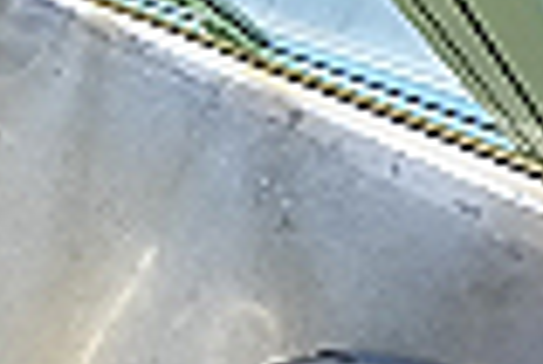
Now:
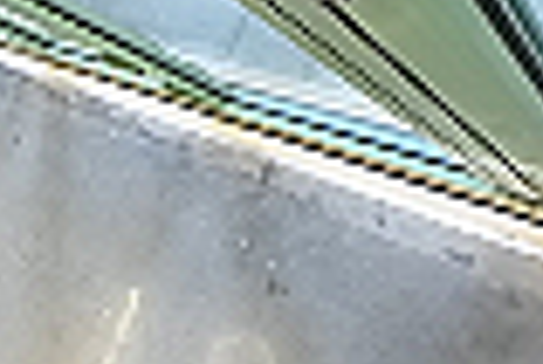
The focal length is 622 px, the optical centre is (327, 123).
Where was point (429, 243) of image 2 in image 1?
[442, 195]
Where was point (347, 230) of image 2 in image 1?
[363, 176]
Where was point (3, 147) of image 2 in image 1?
[43, 78]
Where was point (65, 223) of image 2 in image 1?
[93, 151]
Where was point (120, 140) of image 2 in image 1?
[154, 78]
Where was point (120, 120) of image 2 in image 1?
[155, 58]
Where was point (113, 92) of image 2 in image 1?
[152, 33]
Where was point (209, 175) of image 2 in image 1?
[237, 116]
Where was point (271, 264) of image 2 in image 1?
[286, 202]
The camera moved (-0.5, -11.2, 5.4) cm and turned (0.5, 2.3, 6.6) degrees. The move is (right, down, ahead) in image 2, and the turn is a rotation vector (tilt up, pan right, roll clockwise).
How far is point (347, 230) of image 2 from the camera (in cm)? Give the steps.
Same point in image 1: (363, 176)
Lens distortion: small
With the camera's turn undone = (363, 176) rotated by (-0.5, -2.3, -6.6) degrees = (344, 178)
Parallax in y = 178 - 230 = -52 px
Pixels from centre = 178 - 123 = 55 px
Depth = (focal length · move down - pixels from centre · move ahead) / parallax = (622 · (-11.2) - 55 · 5.4) / (-52) = (-6966.4 - 297) / (-52) = -7263.4 / (-52) = 139.7 cm
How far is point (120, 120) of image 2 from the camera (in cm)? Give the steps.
Same point in image 1: (155, 58)
Lens distortion: small
With the camera's turn undone = (155, 58) rotated by (-0.5, -2.3, -6.6) degrees = (122, 85)
Parallax in y = 85 - 120 = -35 px
Pixels from centre = 85 - 123 = -38 px
Depth = (focal length · move down - pixels from centre · move ahead) / parallax = (622 · (-11.2) - (-38) · 5.4) / (-35) = (-6966.4 - (-205.2)) / (-35) = -6761.2 / (-35) = 193.2 cm
